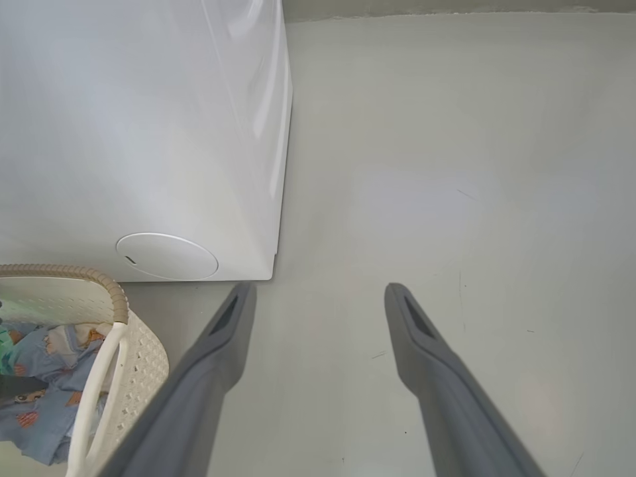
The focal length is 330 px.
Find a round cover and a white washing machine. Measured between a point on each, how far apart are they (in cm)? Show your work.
Round cover: at (166, 256), depth ≈ 34.7 cm
White washing machine: at (85, 132), depth ≈ 21.6 cm
Offset across the image ≈ 9.0 cm
Depth offset = 34.7 - 21.6 = 13.1 cm
Distance = sqrt(offset across the image^2 + depth offset^2) = sqrt(9.0^2 + 13.1^2) = 15.9 cm
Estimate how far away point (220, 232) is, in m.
0.310
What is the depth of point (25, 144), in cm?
22.4
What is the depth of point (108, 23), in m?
0.159
